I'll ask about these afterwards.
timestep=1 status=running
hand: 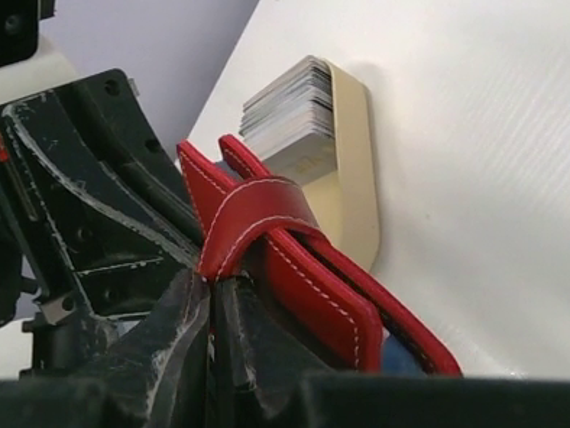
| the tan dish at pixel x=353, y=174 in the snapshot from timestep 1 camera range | 39.9 centimeters |
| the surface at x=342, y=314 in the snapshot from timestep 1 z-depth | 12.0 centimeters |
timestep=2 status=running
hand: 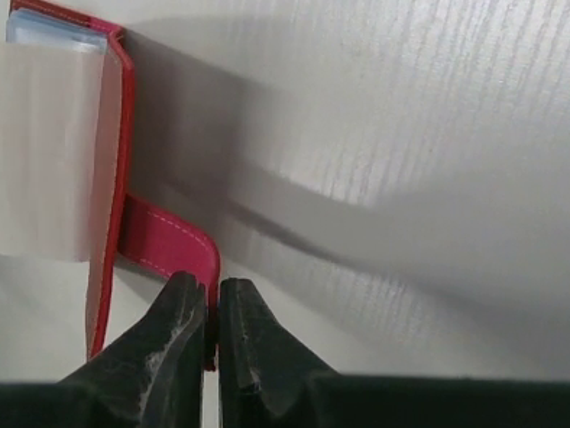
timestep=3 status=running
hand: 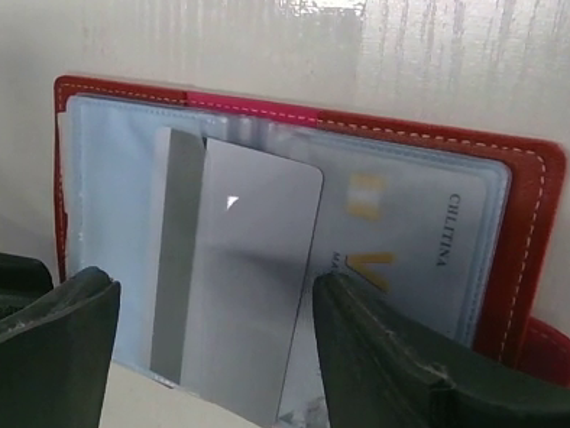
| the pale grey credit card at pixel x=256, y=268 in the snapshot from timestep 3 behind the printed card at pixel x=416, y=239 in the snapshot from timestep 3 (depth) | 2.1 centimeters |
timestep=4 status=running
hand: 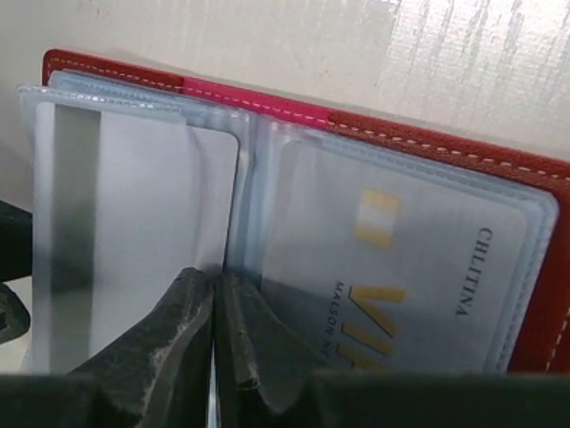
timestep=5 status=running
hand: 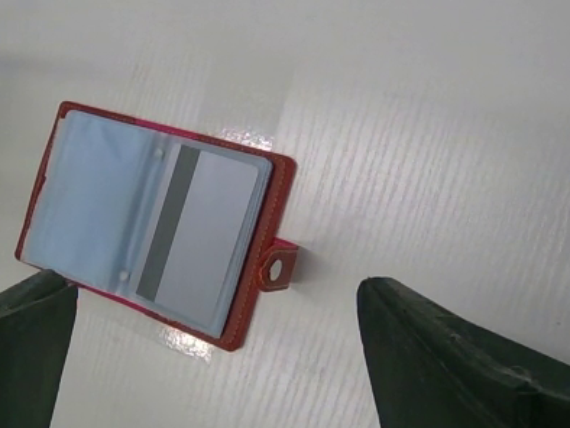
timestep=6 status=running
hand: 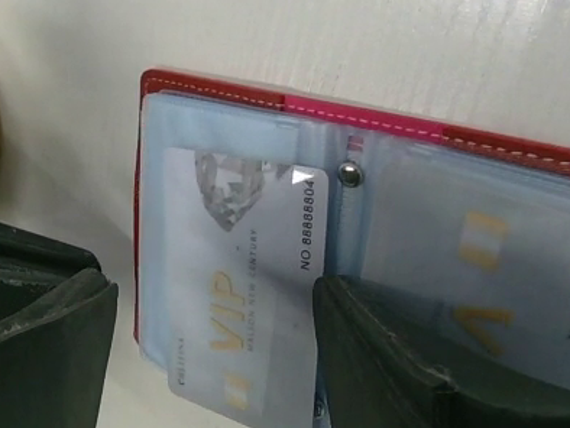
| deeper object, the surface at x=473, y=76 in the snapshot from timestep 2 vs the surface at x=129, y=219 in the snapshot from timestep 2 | The surface at x=129, y=219 in the snapshot from timestep 2 |
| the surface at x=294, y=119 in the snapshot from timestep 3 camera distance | 15.4 centimeters |
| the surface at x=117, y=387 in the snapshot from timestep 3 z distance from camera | 21.8 centimeters |
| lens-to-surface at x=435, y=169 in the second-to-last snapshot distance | 26.9 centimeters |
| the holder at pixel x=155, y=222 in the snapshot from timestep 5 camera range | 30.7 centimeters |
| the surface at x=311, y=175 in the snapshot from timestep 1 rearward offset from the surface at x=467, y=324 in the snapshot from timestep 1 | 12.4 centimeters |
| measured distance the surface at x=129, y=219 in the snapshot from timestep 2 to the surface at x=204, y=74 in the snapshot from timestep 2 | 5.9 centimeters |
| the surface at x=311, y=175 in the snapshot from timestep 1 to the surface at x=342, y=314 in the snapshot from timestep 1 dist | 34.3 centimeters |
